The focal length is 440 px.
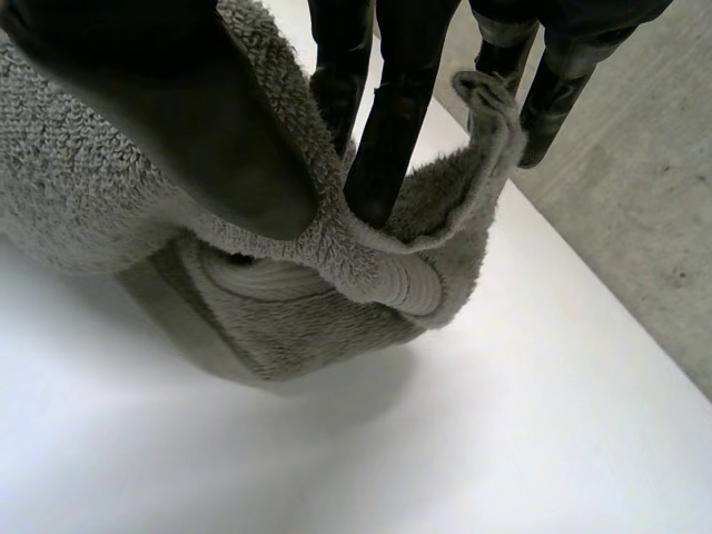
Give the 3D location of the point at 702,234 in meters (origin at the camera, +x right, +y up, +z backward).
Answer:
(0.422, 0.035, -0.522)

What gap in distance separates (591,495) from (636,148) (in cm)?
46.2

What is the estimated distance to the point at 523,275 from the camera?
0.48 meters

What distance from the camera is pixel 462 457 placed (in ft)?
0.90

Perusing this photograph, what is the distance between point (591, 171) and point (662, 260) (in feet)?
0.50

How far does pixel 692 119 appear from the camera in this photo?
1.733 feet

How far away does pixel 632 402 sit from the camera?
42.4cm

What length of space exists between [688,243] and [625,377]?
0.695 feet

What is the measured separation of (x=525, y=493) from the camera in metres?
0.28

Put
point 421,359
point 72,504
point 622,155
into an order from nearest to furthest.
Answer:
point 72,504 < point 421,359 < point 622,155

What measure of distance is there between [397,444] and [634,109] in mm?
564

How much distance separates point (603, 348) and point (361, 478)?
0.36m

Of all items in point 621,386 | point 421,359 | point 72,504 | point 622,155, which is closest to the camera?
point 72,504

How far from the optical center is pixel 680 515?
0.34 meters

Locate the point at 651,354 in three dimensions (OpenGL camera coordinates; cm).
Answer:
(36.1, -11.0, -52.4)

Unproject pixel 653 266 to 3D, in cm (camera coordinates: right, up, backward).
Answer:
(39.0, -0.4, -56.2)

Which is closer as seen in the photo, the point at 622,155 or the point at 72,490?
the point at 72,490

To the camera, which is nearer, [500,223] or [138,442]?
[138,442]

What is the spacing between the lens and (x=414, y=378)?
297 millimetres

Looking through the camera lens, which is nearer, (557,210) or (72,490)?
(72,490)

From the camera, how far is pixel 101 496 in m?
0.17

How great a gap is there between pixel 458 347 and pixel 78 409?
0.25 meters

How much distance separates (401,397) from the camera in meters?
0.28
